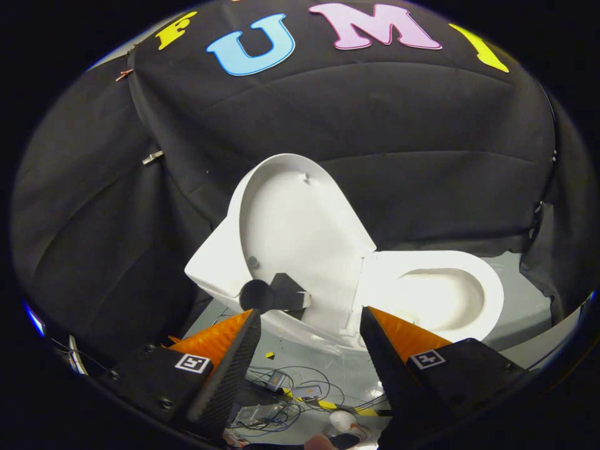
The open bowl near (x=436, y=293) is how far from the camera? 48.4 cm
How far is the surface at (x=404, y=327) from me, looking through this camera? 10.0 cm
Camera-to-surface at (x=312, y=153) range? 70.3 cm
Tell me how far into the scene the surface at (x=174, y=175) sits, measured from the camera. 81.3 cm
